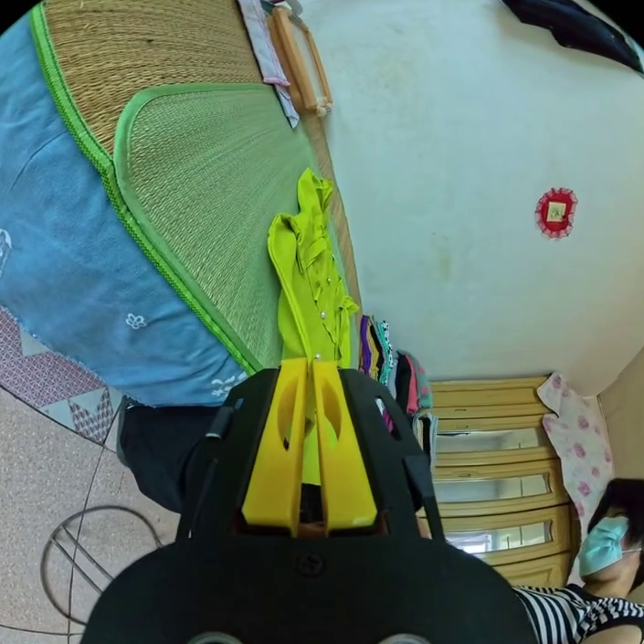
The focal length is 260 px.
The spot at (417,228) to the spot at (348,477), how far in cm? Leave out the unit.

146.2

How far back from the lens is the spot at (171,275) in cm? Leave out the unit.

22.7

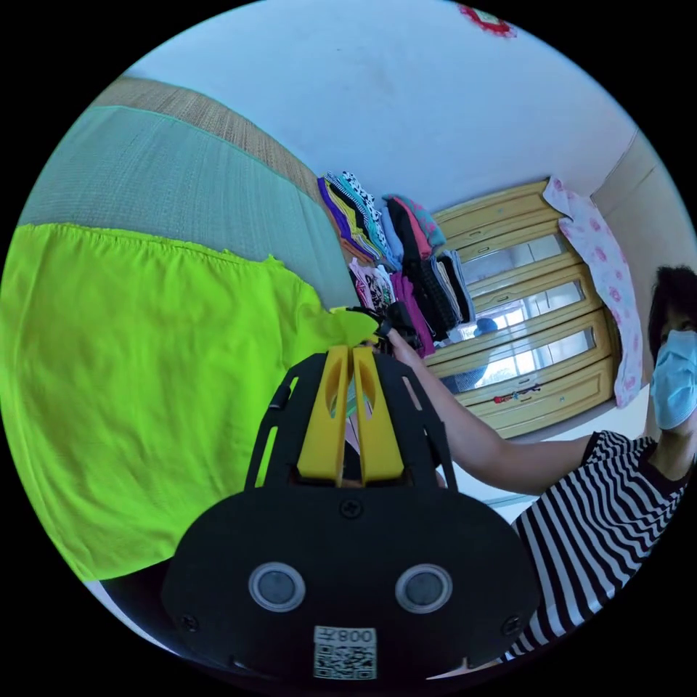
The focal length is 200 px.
The spot at (401,221) to the spot at (473,231), how far in cm? Leave out the unit.

67.1

How far back from the lens is the spot at (519,288) in cm? Leave out the unit.

119.9

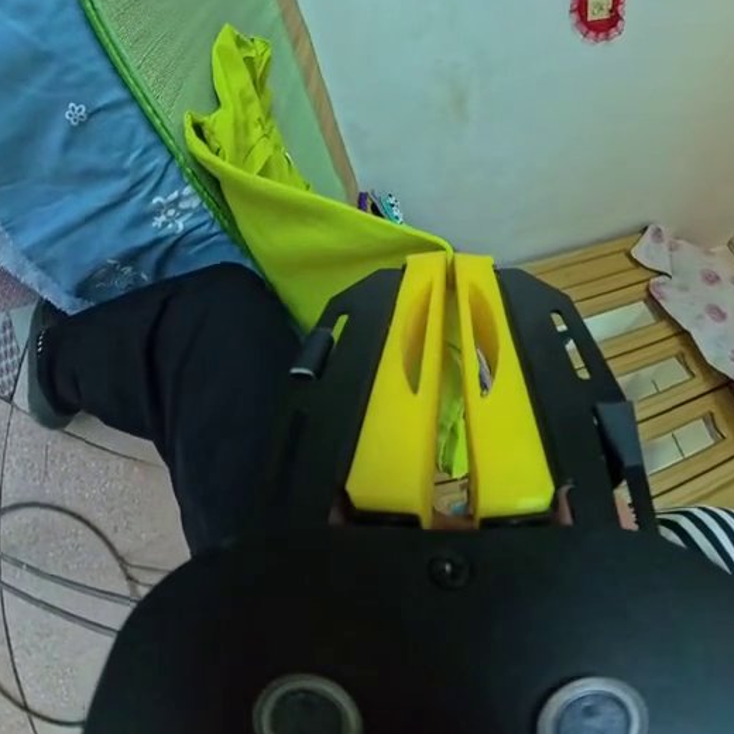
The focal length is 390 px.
The spot at (621,98) to the spot at (417,216), how far in cm? Leave out the unit.

123.9

How far back from the lens is the spot at (621,98) in cm? Leave out the unit.

130.8

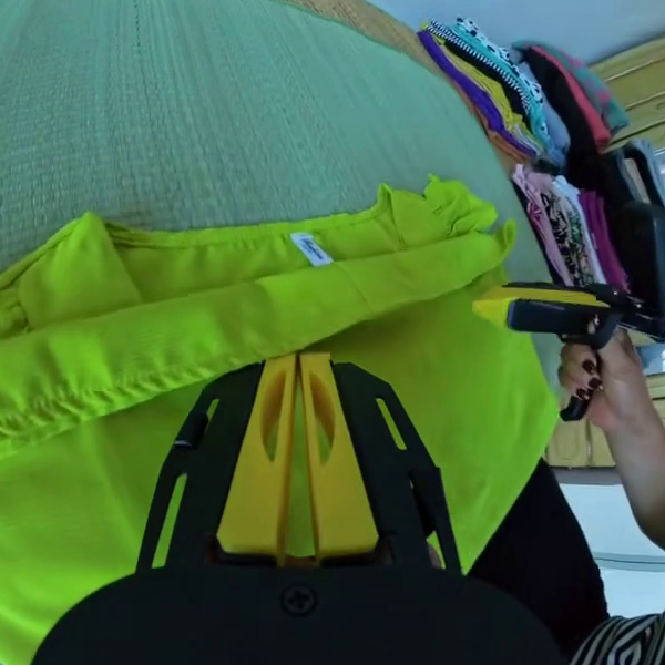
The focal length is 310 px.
The spot at (135,135) to the spot at (98,508), how far in cm? Leave out the unit.

25.8

How far back from the lens is the spot at (109,242) in cm? Leave out the unit.

14.5

